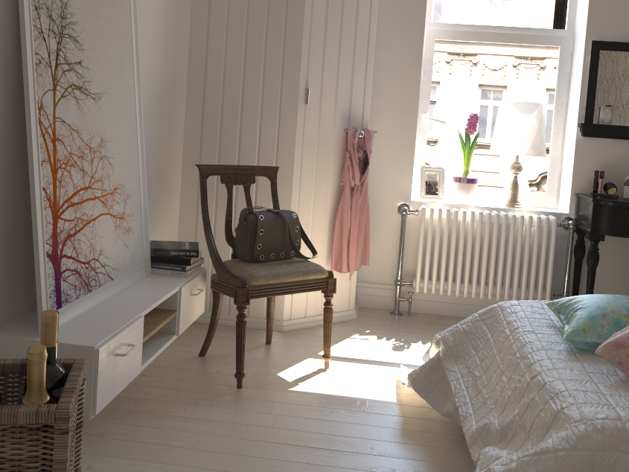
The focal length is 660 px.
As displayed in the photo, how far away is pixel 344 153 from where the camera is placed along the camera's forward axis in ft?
12.0

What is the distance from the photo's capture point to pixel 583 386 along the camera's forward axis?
166 centimetres

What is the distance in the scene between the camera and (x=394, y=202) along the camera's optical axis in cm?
408

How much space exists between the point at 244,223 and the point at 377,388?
911 mm

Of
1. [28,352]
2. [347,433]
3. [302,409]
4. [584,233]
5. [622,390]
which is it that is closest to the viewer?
[28,352]

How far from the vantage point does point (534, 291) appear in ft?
13.0

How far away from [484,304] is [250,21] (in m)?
2.21

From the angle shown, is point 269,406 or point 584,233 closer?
point 269,406

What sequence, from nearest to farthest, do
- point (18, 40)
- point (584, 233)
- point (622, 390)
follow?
point (622, 390) → point (18, 40) → point (584, 233)

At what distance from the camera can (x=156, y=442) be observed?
230 centimetres

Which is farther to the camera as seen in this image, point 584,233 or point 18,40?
point 584,233

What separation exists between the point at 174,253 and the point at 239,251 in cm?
30

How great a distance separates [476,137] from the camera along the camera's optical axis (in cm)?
401

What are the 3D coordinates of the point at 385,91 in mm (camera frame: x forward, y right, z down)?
(3984, 436, -887)

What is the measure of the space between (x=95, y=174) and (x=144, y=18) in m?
0.90

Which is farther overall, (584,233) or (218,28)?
(584,233)

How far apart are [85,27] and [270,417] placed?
1.56 m

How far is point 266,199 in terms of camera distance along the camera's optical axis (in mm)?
3508

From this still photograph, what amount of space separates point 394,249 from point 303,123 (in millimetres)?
1100

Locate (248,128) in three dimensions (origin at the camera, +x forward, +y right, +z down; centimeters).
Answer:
(346, -35, -57)

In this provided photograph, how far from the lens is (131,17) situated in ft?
8.36

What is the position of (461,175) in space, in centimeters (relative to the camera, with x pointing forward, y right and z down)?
(426, 96, -40)

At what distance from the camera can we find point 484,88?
164 inches
